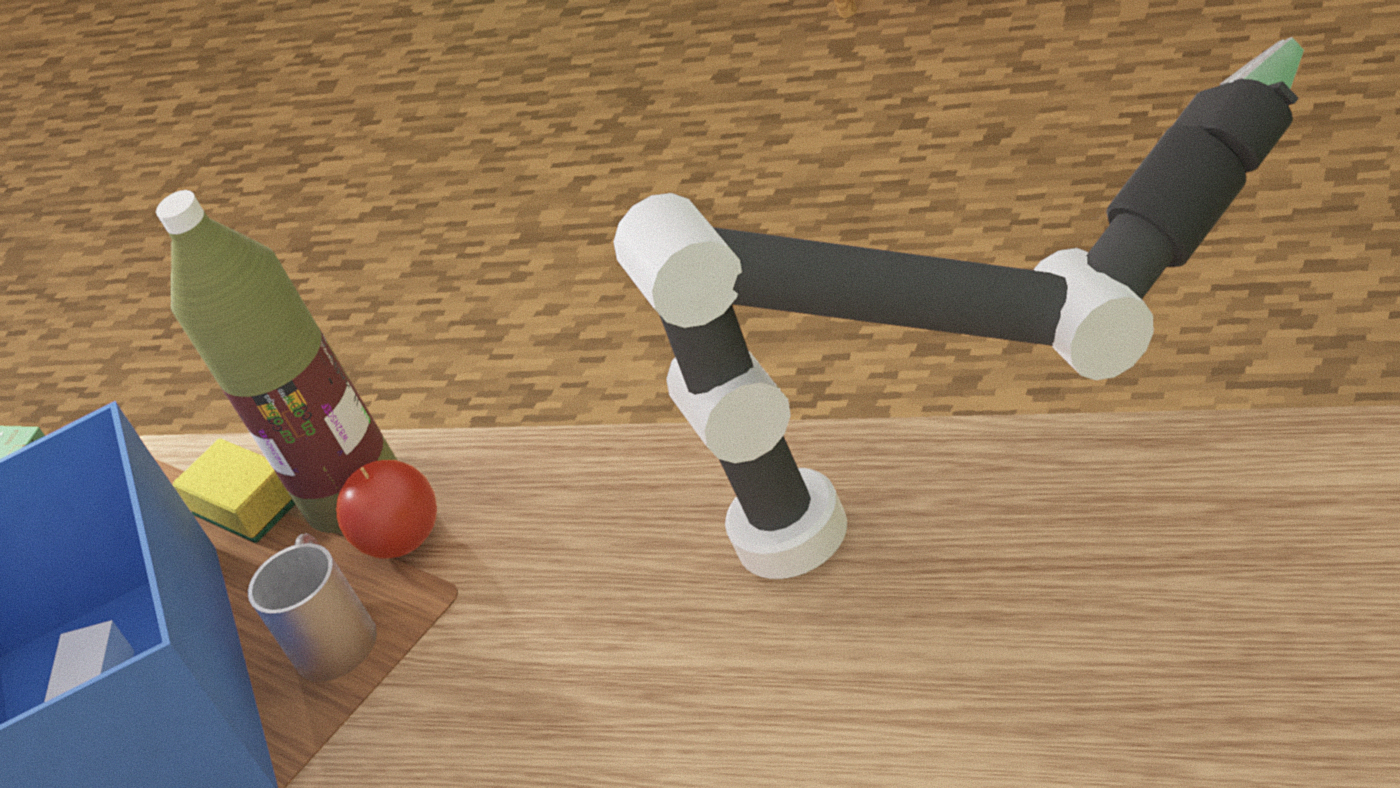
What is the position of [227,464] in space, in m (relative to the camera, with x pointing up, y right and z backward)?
(-0.058, -0.387, -2.039)

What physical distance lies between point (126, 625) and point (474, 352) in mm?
1485

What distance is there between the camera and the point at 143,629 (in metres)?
1.982

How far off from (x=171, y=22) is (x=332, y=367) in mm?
2719

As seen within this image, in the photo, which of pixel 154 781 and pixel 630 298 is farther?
pixel 630 298

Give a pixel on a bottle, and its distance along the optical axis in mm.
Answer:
[269,359], 1873 mm

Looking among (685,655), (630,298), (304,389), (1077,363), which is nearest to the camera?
(1077,363)

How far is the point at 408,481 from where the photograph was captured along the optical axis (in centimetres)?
190.9

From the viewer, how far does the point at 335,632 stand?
6.048 ft

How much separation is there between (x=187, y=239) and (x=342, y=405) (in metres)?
0.189

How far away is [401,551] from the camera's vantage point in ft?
6.287

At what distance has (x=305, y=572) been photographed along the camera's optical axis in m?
1.883

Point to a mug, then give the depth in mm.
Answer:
(312,611), 1824 mm

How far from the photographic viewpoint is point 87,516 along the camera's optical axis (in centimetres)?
196.9

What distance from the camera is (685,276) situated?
5.276 ft

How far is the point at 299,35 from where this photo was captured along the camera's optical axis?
4.280 m

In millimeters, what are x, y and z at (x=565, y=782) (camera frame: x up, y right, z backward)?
(-267, -92, -1712)

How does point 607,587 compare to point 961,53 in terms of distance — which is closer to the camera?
point 607,587

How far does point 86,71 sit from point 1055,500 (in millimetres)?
3093
